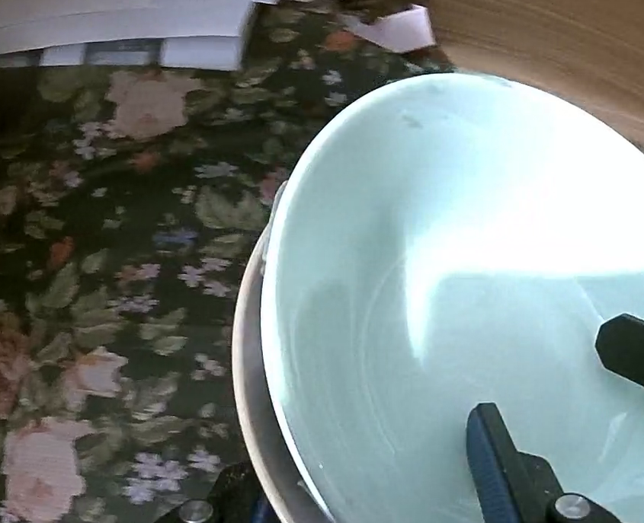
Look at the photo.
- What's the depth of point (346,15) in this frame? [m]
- 0.329 m
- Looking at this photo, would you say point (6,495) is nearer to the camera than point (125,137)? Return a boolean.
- True
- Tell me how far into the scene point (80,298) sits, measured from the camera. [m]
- 0.236 m
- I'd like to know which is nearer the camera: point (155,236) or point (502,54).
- Point (155,236)
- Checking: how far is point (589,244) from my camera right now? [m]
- 0.140 m
